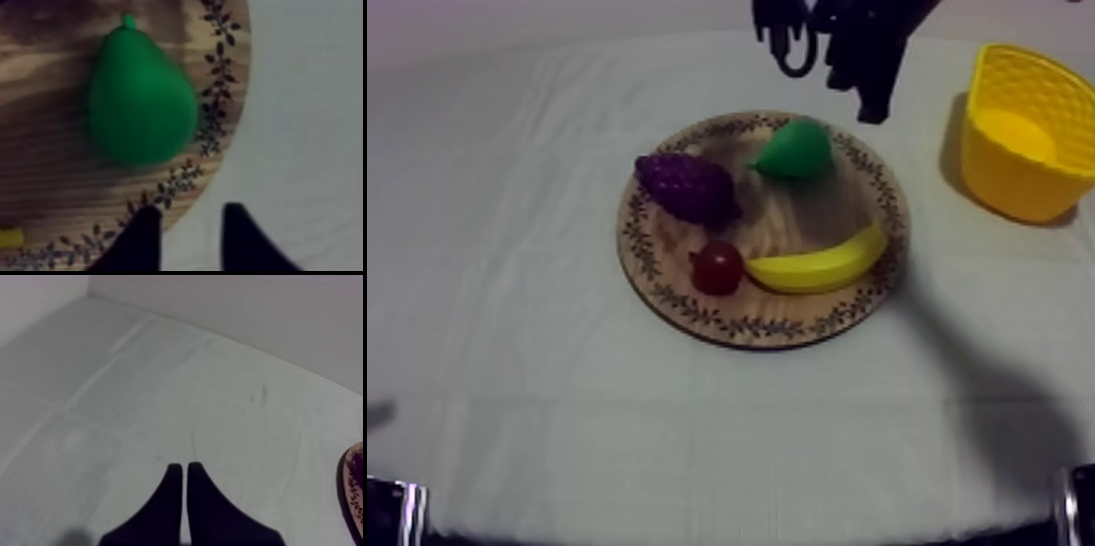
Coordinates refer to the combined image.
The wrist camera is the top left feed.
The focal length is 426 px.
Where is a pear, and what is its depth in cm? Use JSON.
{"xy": [141, 110], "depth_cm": 21.8}
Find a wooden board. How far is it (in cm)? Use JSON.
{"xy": [217, 45], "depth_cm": 28.0}
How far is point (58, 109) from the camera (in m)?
0.251
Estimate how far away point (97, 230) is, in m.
0.262
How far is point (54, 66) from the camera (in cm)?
24.7
